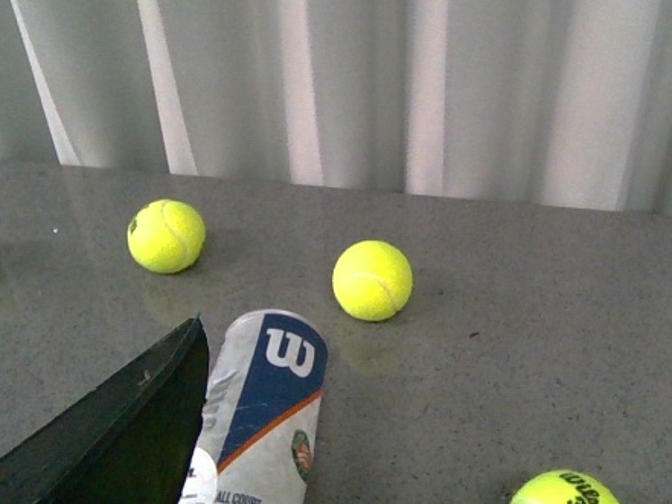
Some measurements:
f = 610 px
### For the fingertips to meet the tennis can at 261,434, what sideways, vertical and forward/back shift is required? Measure in millimeters. Just the number. Positive means right and down and forward.
-87, +212, +152

